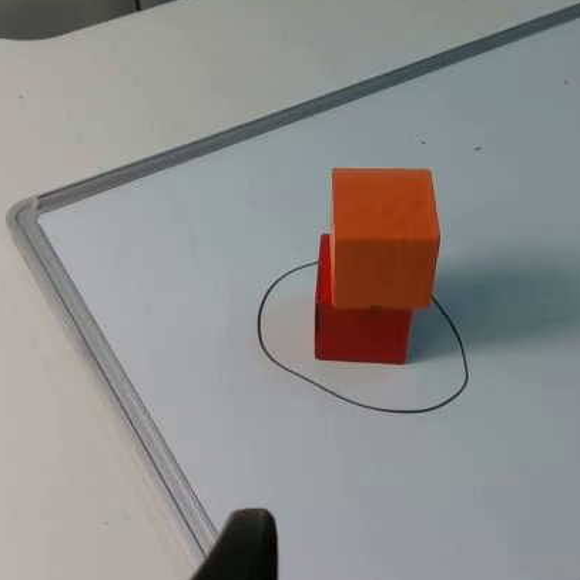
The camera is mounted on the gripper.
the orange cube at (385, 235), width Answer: 4.9 cm
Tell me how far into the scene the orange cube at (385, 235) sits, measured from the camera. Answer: 40.0 cm
